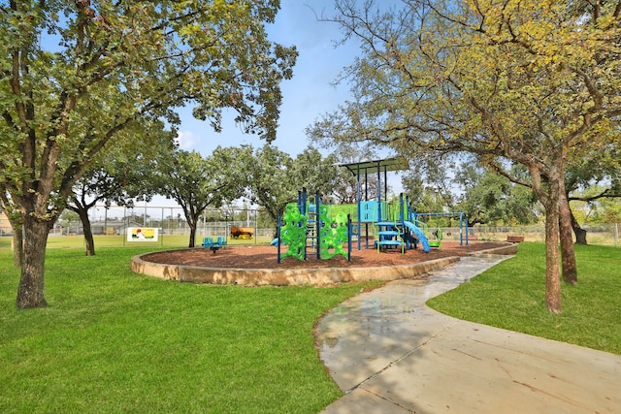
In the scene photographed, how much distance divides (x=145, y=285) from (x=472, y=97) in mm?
8487

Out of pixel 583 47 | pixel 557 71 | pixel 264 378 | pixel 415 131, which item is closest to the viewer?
pixel 264 378

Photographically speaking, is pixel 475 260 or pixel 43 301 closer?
pixel 43 301

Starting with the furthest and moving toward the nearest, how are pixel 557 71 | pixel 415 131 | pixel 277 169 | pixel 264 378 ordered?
1. pixel 277 169
2. pixel 415 131
3. pixel 557 71
4. pixel 264 378

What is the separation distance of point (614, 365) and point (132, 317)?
21.7 feet

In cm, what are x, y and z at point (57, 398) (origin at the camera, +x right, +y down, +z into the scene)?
(-232, 176, 283)

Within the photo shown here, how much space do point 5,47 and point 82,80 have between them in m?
1.34

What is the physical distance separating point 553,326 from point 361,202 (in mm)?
11370

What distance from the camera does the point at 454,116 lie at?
7820mm

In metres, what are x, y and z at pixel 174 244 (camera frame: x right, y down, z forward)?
(-10.81, 3.00, 24.42)

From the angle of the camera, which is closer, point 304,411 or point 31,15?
point 304,411

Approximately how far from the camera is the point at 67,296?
6.80m

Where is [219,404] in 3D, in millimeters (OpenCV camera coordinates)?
(-789, 1722, 2680)

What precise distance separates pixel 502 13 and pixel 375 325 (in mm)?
5156

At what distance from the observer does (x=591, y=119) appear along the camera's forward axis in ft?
18.9

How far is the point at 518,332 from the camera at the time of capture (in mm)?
4465

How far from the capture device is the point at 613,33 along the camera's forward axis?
447 centimetres

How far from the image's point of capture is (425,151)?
8047 mm

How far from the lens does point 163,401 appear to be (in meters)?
2.73

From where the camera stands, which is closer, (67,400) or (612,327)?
(67,400)

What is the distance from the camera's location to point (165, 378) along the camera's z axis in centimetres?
315

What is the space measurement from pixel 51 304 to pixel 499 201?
1498 inches

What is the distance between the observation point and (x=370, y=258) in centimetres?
1148
